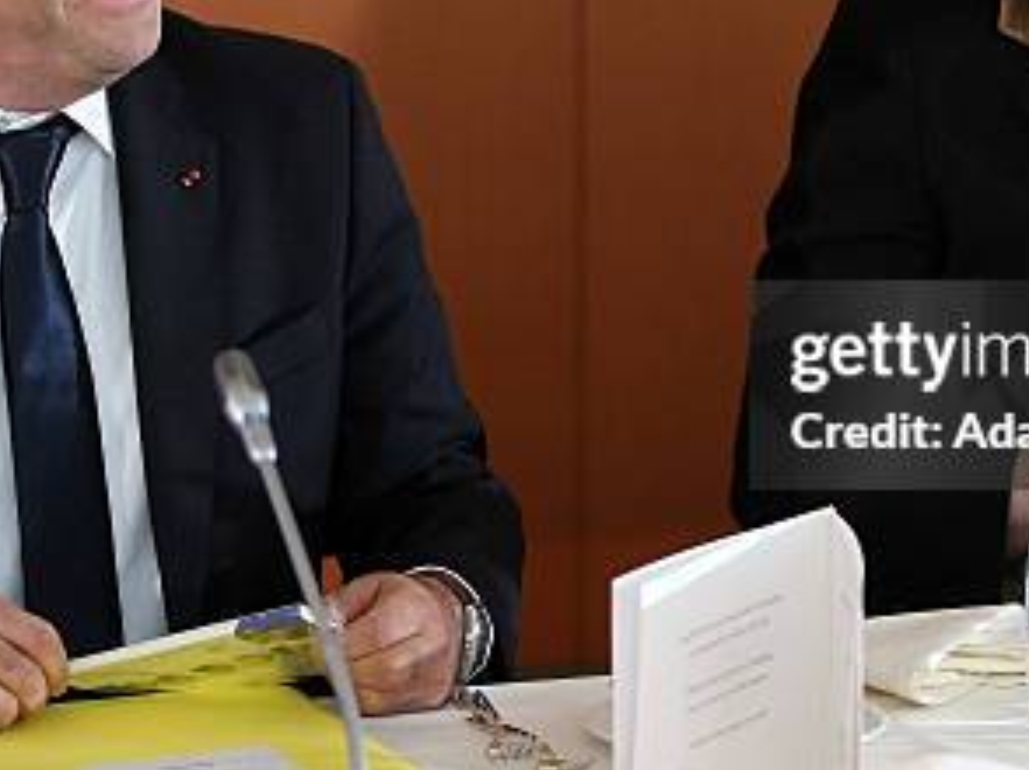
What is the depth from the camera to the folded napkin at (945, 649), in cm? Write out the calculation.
Edge pixels: (864, 669), (1026, 654)
Real span parallel to the image plane ≈ 11.0 cm
Span in pixels = √((1026 − 864)² + (669 − 654)²) = 163 px
Focal length ≈ 3620 px
Distance = focal length × real span / span in pixels = 3620 × 11.0 / 163 = 244.3 cm
